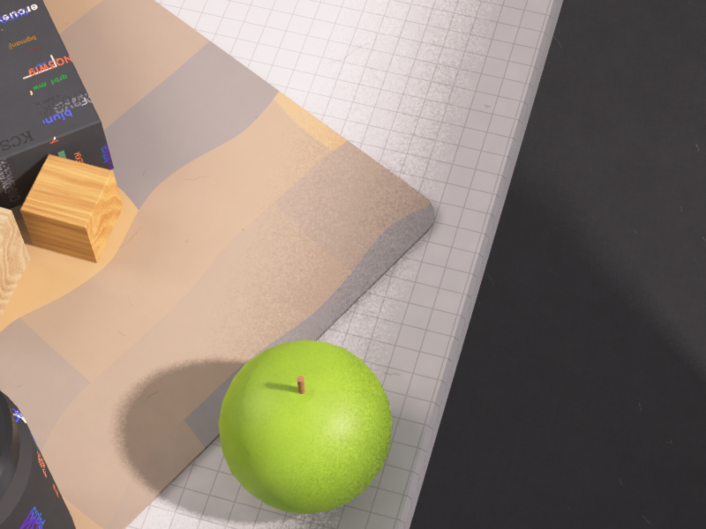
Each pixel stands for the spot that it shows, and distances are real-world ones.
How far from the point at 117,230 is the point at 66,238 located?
27 mm

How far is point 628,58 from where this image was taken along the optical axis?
1.553 metres

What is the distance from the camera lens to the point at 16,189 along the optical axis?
0.669 m

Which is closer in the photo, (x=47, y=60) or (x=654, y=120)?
(x=47, y=60)

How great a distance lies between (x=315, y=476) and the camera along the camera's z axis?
1.847ft

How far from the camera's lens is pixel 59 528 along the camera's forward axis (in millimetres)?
558

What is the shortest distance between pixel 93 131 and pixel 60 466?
0.145 metres

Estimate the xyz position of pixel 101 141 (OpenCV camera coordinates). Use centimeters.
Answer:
(-10.9, -5.3, 66.9)

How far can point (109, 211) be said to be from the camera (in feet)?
2.172

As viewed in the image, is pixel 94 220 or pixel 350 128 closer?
pixel 94 220

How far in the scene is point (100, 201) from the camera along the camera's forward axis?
0.647 m

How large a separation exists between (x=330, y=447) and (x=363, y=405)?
0.068ft

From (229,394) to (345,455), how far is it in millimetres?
51

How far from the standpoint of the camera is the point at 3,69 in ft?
2.205

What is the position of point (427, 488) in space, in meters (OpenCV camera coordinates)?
(0.064, 0.192, 1.322)

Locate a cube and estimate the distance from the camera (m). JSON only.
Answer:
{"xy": [72, 208], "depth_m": 0.643}

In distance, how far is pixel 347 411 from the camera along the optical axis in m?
0.565
